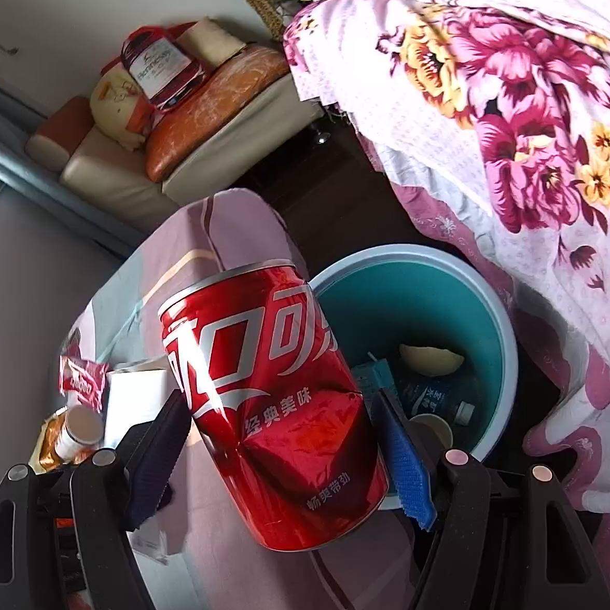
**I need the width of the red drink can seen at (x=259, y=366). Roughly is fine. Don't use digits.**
Five centimetres

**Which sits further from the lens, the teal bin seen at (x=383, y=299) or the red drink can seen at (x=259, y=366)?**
The teal bin

